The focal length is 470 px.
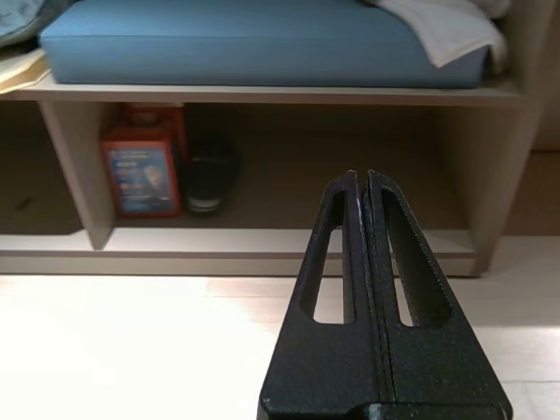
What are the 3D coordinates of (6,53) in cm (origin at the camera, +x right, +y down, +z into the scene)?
(-48.4, -28.0, 86.6)

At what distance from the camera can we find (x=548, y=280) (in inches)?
38.20

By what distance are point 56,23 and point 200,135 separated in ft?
1.430

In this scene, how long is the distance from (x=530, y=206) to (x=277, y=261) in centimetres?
69.0

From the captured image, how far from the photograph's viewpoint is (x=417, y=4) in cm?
73.9

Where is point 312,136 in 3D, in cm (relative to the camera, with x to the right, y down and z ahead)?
(9.6, -20.8, 131.2)

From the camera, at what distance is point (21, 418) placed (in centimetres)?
79.7

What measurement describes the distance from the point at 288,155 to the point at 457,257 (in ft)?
1.694

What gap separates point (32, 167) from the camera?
123.3 centimetres

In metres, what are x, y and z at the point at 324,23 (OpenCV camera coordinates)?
(0.074, -0.300, 0.741)

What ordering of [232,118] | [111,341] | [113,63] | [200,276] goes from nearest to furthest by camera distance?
[113,63], [111,341], [200,276], [232,118]

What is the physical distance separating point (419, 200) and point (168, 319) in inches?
24.22

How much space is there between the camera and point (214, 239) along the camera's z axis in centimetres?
100.2

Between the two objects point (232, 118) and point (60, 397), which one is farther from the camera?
point (232, 118)

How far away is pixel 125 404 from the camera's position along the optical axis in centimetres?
80.6

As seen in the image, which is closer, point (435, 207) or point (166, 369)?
point (166, 369)

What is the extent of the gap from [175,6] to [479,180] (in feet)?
2.169

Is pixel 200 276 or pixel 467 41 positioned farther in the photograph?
pixel 200 276

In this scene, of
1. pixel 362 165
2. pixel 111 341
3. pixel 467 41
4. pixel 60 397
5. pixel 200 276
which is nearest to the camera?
pixel 467 41

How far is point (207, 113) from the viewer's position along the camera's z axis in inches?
50.88

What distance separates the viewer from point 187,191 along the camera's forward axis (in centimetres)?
103.0

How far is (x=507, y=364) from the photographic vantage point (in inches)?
32.37

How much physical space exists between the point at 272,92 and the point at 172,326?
0.490 metres
